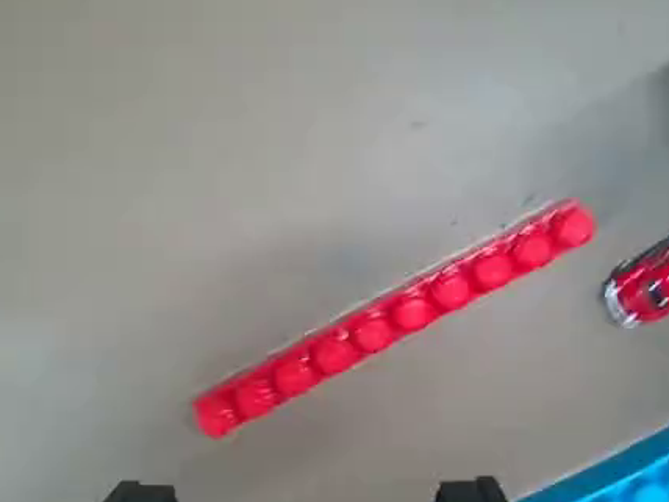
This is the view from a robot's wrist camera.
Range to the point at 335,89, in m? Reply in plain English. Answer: The point at 335,89 has a depth from the camera of 0.455 metres.
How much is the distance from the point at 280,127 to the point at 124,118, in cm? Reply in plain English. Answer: The distance separating the point at 280,127 and the point at 124,118 is roughly 11.5 centimetres.
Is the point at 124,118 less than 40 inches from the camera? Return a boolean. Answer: true
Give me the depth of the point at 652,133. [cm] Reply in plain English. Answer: In camera coordinates, the point at 652,133 has a depth of 45.5 centimetres.
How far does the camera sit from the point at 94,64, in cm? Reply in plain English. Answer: Relative to the camera, the point at 94,64 sits at a depth of 45.5 centimetres.
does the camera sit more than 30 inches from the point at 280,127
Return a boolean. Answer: false
